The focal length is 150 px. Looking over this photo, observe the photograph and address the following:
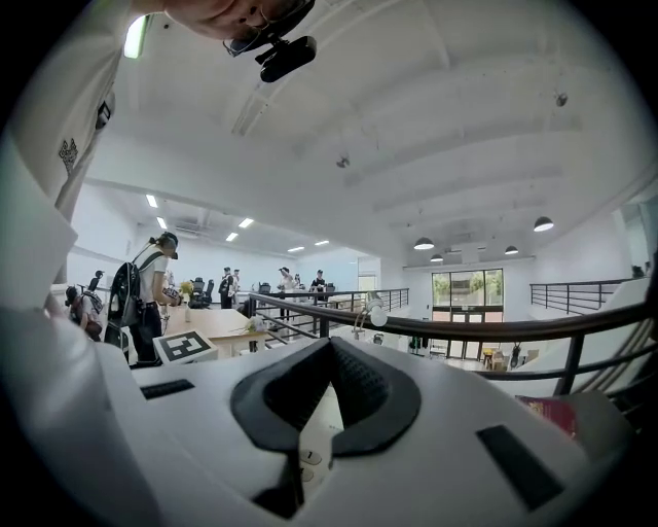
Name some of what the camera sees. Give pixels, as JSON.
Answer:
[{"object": "keys", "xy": [308, 458]}]

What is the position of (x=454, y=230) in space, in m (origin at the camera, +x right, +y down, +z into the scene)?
(4.462, -1.131, 4.688)

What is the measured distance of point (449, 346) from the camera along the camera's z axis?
501.0 cm

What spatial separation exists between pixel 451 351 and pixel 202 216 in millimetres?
11178

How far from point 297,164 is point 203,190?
69.78 inches

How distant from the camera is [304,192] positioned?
2913 mm

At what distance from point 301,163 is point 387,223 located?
3.500 metres

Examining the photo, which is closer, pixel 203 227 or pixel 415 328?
pixel 415 328

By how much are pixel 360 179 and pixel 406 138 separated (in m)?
1.365

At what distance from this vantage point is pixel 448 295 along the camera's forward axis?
5479 mm

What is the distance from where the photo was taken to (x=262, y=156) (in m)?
2.235

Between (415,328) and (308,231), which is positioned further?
(308,231)

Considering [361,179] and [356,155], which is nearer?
[356,155]

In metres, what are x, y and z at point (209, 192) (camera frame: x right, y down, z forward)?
(-1.732, -0.970, 1.762)

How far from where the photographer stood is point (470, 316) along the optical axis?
191.16 inches

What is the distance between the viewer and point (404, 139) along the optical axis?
2.194 m

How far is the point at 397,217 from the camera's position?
15.385ft

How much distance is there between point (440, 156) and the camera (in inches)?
93.25
